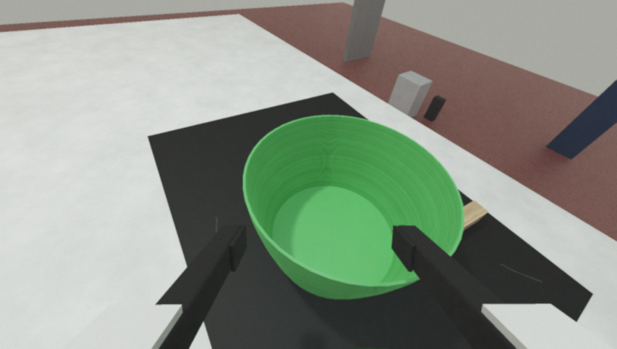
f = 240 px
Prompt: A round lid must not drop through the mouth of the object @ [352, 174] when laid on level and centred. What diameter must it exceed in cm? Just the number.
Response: 20.0

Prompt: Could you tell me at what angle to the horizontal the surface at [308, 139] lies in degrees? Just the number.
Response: 80

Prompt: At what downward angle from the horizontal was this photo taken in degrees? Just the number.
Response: 46

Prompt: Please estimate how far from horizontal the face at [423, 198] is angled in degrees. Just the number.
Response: 79

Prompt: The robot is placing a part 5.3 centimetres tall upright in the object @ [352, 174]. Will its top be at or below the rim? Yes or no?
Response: yes

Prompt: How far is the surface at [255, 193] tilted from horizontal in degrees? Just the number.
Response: 80

